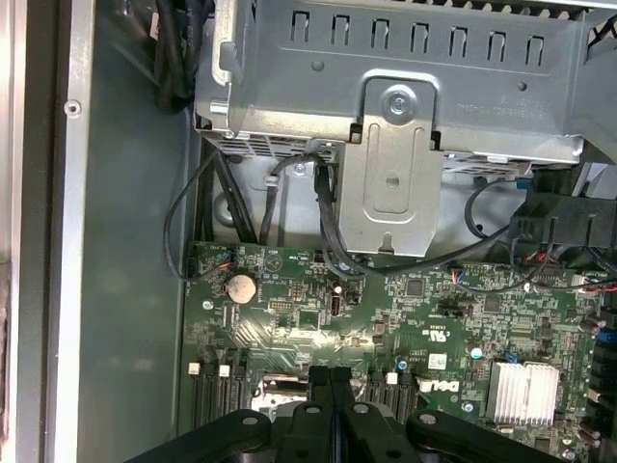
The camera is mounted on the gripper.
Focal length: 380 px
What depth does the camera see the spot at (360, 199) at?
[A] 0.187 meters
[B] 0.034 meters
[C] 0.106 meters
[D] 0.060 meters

A

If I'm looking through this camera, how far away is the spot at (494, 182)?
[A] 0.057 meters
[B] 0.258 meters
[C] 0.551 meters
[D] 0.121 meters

B

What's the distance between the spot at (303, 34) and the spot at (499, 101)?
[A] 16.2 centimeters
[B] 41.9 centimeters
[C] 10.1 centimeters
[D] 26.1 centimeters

C

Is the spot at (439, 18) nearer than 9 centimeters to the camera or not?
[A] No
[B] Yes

A

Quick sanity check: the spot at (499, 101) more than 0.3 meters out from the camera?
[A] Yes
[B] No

B

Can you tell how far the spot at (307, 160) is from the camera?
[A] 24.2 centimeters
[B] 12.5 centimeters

A

